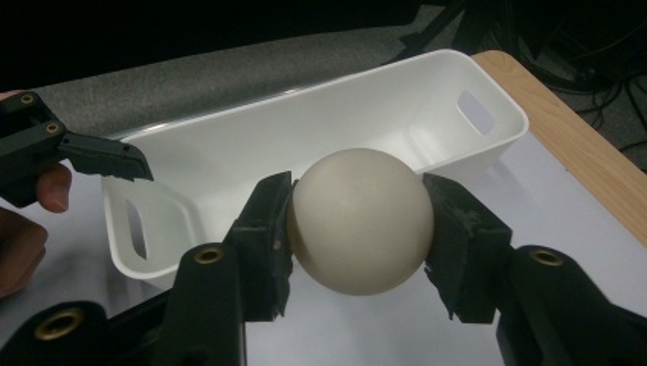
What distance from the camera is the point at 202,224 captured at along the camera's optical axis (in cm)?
28.5

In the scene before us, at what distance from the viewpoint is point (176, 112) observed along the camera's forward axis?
4.015ft

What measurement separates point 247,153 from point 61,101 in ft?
4.416

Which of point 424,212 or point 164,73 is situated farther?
point 164,73

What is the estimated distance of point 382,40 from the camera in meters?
1.446

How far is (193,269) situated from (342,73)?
1.359m

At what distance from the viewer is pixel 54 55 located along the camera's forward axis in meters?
1.034

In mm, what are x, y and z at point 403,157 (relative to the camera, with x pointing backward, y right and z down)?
(-333, 81, -25)

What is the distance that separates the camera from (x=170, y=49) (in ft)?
3.759

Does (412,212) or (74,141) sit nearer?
(412,212)

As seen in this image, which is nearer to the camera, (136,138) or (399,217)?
(399,217)

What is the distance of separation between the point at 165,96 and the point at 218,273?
1369mm

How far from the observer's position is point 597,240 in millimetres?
295

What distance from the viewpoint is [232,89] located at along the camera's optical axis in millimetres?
1283

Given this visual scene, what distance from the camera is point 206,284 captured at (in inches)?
2.39

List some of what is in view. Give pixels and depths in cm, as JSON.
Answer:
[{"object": "cream ball", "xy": [359, 220], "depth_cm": 8.0}]

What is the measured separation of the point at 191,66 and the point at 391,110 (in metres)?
1.249

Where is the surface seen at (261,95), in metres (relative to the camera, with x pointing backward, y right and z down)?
(-1.276, -0.236, -0.336)
